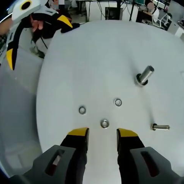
1. Say which is more distant from the camera: the spot at pixel (74, 96) or the washer at (104, 123). Tell me briefly.
The spot at pixel (74, 96), I'd say.
2. Farther one, the spot at pixel (125, 27) or the spot at pixel (118, 46)? Tell me briefly.
Looks like the spot at pixel (125, 27).
3. ok so the spot at pixel (48, 60) and the spot at pixel (78, 96), which one is further away from the camera in this shot
Answer in a sentence.
That's the spot at pixel (48, 60).
